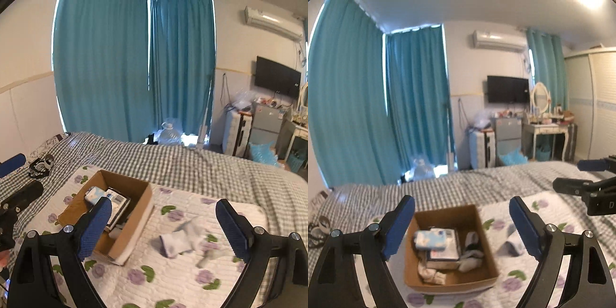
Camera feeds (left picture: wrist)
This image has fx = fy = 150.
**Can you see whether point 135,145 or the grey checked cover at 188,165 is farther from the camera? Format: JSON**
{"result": "point 135,145"}

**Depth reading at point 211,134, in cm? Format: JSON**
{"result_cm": 208.3}

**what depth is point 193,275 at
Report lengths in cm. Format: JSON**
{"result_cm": 25.2}

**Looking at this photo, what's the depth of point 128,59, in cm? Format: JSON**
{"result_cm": 141.4}

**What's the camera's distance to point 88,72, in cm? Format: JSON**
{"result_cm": 101.9}

